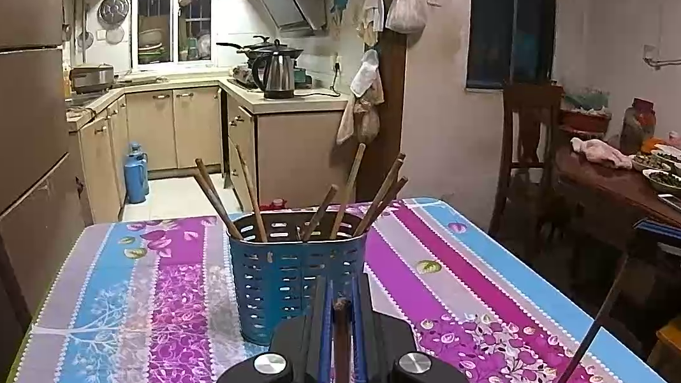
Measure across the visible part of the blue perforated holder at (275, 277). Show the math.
Physical span ≈ 14.5 cm
Edges: (234, 282), (363, 267)
Apparent span = √((363 - 234)² + (282 - 267)²) = 130 px
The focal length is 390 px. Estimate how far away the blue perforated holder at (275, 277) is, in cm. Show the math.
Distance from the camera = focal length × physical span / apparent span = 390 × 14.5 / 130 = 43.5 cm
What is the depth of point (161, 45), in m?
3.166
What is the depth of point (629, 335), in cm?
116.5
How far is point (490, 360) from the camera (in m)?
0.418
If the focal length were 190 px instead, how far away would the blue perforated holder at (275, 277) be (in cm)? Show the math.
Distance from the camera = focal length × physical span / apparent span = 190 × 14.5 / 130 = 21.2 cm
